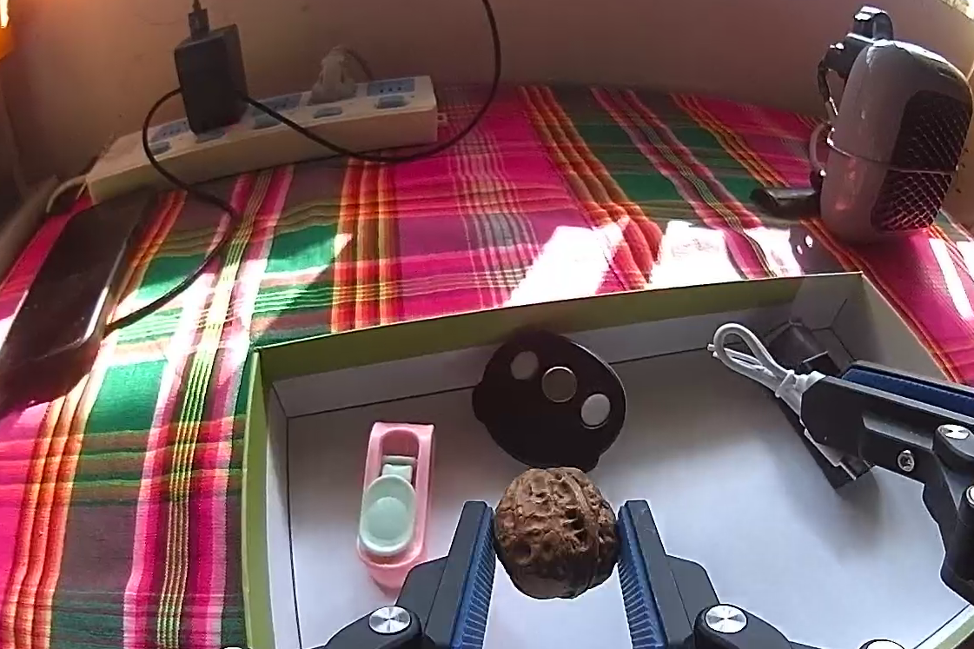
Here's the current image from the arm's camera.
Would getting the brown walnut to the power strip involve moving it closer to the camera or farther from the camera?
farther

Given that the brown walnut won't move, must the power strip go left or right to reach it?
right

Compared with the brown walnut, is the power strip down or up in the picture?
up

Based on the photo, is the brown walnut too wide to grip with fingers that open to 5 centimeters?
Nope

